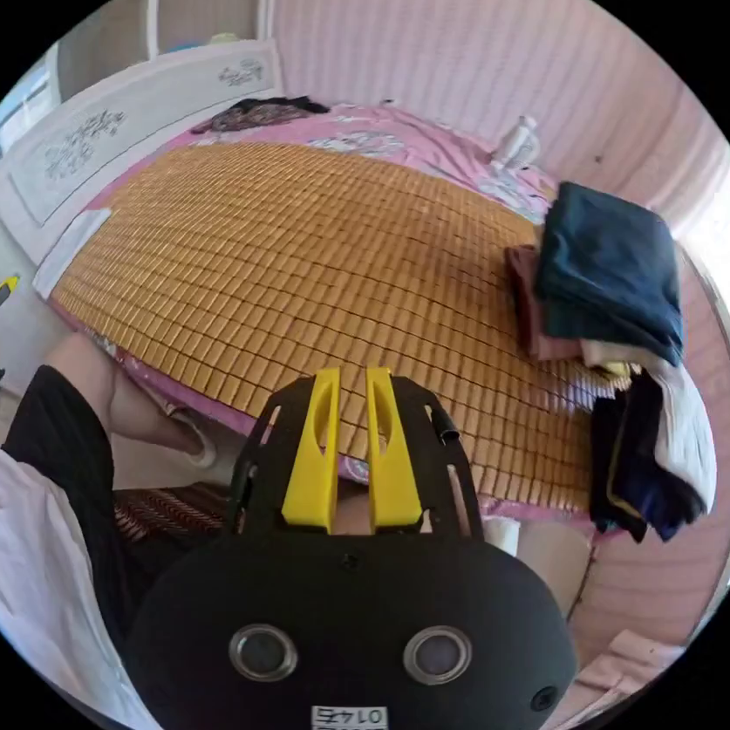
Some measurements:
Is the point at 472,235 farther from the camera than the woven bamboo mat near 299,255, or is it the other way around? the point at 472,235
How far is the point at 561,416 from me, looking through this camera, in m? 0.357 metres
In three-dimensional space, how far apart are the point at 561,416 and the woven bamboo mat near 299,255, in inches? 22.0 inches
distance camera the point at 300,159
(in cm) 59.8 centimetres
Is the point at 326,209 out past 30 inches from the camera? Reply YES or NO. NO
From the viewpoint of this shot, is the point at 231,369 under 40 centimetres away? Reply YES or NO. YES
